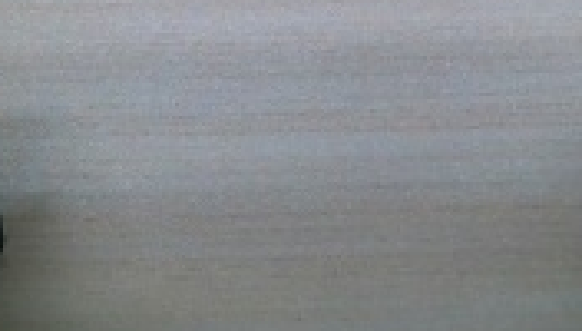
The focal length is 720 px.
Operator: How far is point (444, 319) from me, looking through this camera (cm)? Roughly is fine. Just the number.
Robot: 10
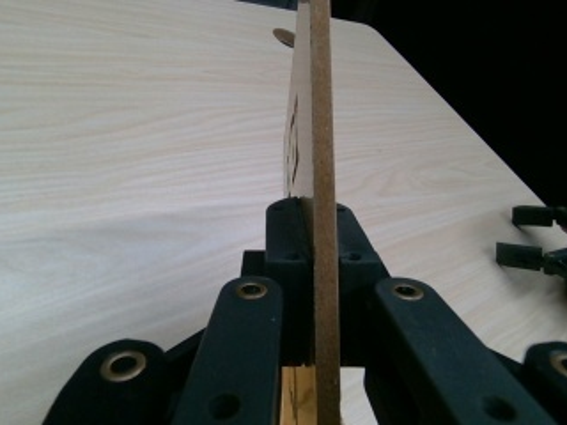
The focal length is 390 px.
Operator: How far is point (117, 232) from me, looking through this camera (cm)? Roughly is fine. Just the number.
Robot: 25
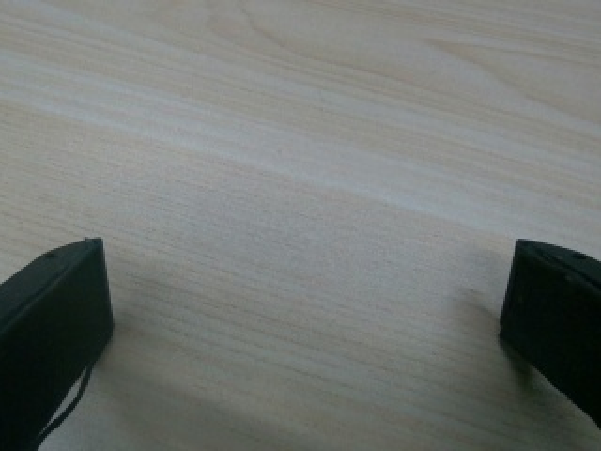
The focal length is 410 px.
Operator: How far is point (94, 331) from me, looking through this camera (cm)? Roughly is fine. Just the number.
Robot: 7
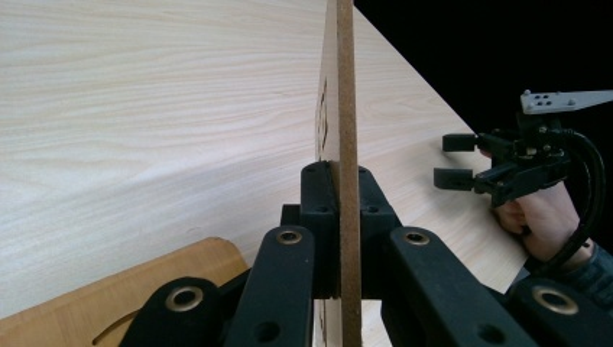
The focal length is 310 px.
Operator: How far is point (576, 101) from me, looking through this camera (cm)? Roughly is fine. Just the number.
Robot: 30
